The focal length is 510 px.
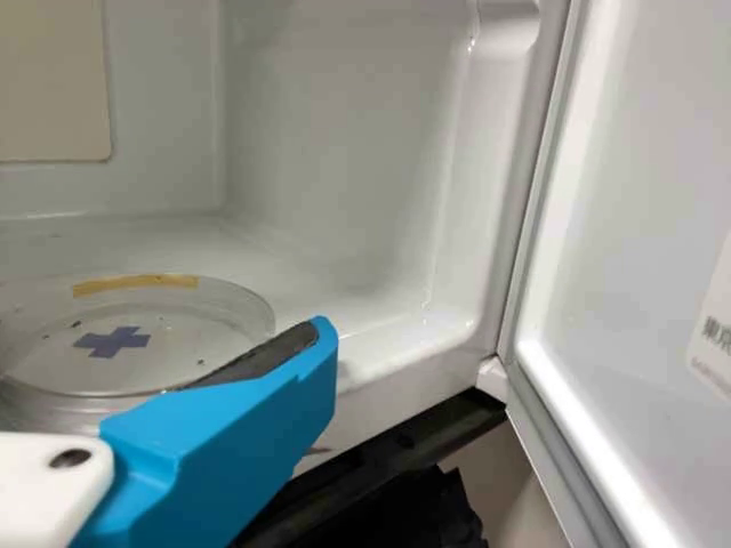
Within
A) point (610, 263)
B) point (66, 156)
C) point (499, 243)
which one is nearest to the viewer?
point (610, 263)

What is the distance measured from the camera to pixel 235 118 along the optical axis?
14.55 inches

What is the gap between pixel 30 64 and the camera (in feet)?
1.01

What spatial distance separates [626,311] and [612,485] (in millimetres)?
57

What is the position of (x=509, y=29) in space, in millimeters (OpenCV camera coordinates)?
(63, -106, 226)

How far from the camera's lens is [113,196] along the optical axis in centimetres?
36.0

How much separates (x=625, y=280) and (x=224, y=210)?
0.30 meters

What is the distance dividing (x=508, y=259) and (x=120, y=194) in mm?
270

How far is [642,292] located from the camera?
0.17 meters

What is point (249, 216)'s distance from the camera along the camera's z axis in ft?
1.22

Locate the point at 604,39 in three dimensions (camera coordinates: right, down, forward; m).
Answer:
(0.092, -0.090, 0.198)

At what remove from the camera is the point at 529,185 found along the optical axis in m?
0.24

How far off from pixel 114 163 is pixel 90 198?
0.094ft

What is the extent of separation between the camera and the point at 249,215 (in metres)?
0.37

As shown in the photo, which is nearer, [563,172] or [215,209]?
[563,172]

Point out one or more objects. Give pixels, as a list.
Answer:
- clear round petri dish (206, 343)
- white incubator (343, 171)

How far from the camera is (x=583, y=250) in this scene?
208 mm

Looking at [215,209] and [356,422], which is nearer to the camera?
[356,422]
